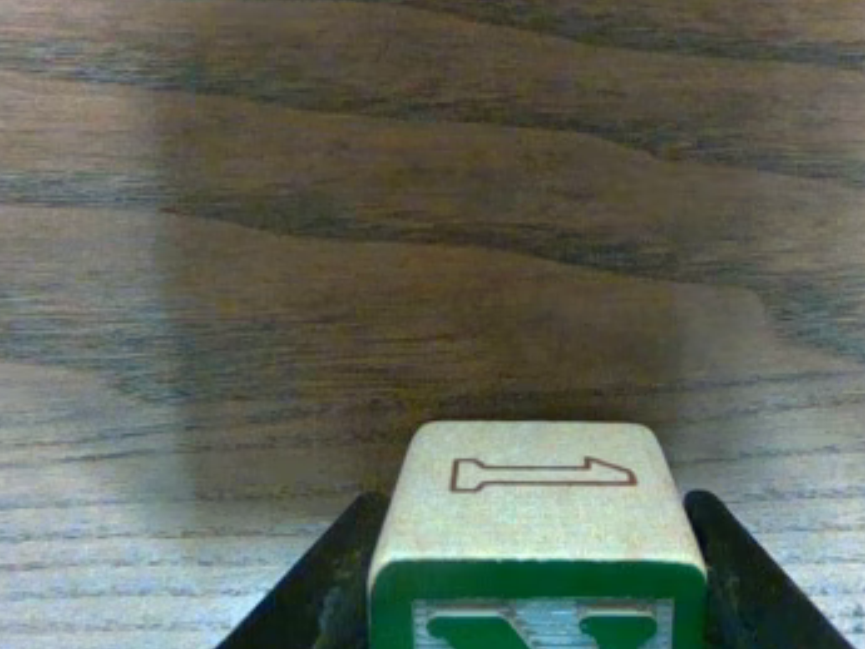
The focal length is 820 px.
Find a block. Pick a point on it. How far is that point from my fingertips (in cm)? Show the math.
Where the fingertips would meet: at (514, 542), depth ~ 9.5 cm
Block: at (535, 580), depth ~ 6.9 cm
Ahead = object depth - fingertip depth = 6.9 - 9.5 = -2.6 cm
Right of the fingertips ~ 0.2 cm
Down from the fingertips ~ -0.6 cm
Straight-line distance = sqrt(ahead**2 + right**2 + down**2) = sqrt((-2.6)**2 + 0.2**2 + (-0.6)**2) = 2.7 cm
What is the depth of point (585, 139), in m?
0.096
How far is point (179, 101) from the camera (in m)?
0.091
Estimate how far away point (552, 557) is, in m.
0.070
